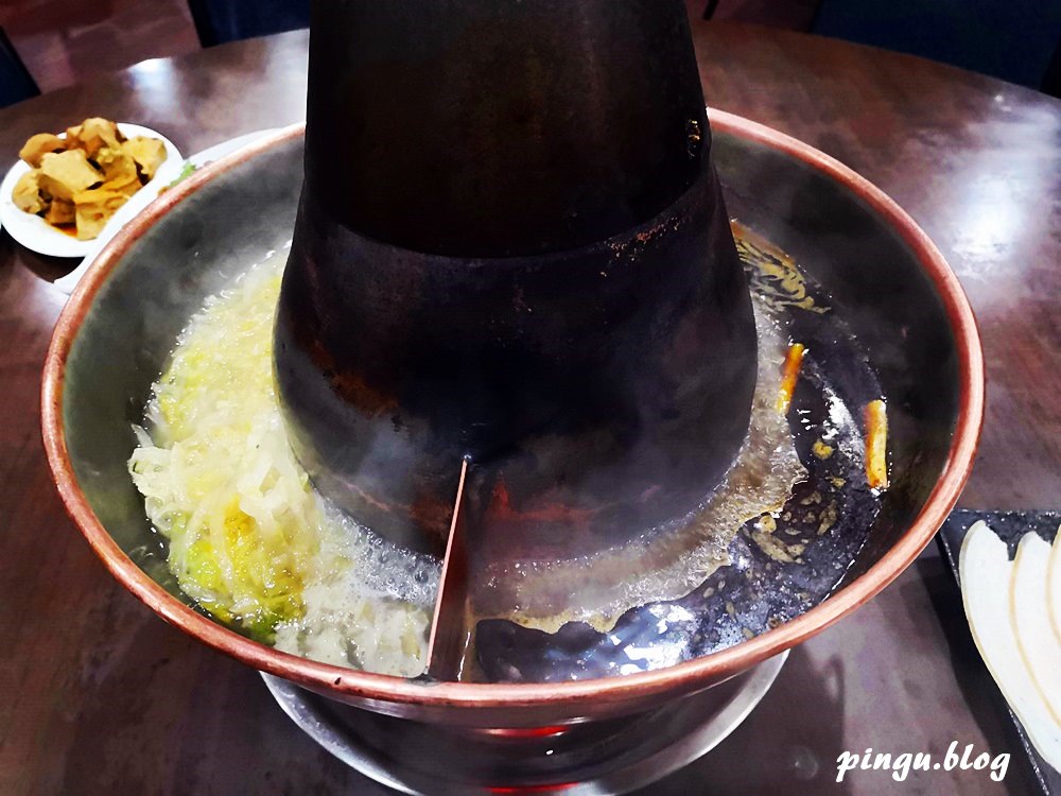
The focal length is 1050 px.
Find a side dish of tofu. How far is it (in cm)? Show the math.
Location: (85, 175)
Opposite edges: (12, 200), (164, 146)
Size in the image = √((164 - 12)² + (200 - 146)²) = 161 px
Physical size ≈ 11.3 cm
Distance from the camera = focal length · physical size / size in the image = 1050 · 11.3 / 161 = 73.7 cm
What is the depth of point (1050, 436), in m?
0.579
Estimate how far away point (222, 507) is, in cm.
46.5
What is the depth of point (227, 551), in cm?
46.0
